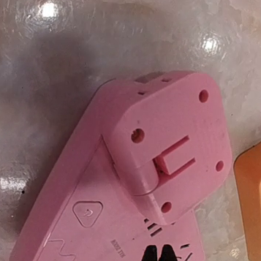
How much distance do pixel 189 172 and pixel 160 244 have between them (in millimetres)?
56

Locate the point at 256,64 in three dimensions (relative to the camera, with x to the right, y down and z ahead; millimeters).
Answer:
(89, -47, 166)

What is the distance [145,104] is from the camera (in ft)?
0.319

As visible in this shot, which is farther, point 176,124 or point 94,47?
point 94,47

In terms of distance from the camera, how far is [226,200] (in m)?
0.200

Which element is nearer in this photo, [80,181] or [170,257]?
[170,257]

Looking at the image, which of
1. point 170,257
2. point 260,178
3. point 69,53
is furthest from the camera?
point 260,178

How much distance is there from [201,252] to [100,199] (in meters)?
0.099

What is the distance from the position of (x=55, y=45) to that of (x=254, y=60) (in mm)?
132

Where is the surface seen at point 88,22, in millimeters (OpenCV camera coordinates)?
(-23, -56, 126)

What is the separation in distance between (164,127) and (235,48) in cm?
9.4

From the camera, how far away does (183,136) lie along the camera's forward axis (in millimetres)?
110

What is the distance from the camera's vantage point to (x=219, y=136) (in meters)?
0.122

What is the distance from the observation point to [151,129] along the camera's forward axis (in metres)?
0.102

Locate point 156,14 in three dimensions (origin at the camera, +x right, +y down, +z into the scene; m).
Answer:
(0.014, -0.065, 0.135)

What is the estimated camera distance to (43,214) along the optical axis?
0.118m

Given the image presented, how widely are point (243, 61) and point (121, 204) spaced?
12.4 cm

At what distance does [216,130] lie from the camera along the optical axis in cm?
12.0

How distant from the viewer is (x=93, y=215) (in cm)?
11.7

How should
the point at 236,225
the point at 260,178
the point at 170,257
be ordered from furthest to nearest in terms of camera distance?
the point at 236,225 > the point at 260,178 > the point at 170,257

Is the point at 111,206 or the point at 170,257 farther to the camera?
the point at 111,206

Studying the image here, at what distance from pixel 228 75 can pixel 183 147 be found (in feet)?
0.257

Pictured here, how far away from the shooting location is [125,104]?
9.8 cm
